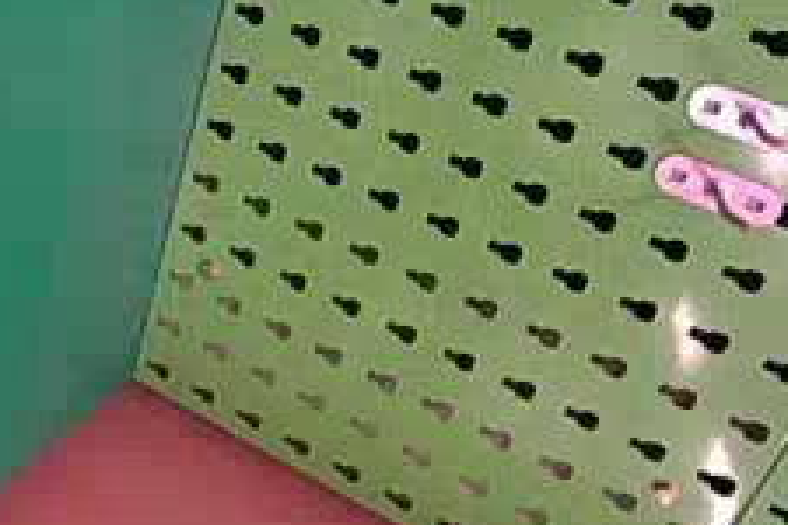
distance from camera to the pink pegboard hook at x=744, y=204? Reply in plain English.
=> The z-distance from the camera to the pink pegboard hook at x=744, y=204 is 20.4 inches.
